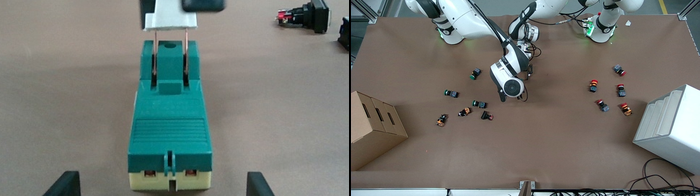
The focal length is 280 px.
Prompt: How far is it from the fingertips to the load switch at (169, 123), in cm? Round it. Tell me briefly.
Response: Distance is 4 cm.

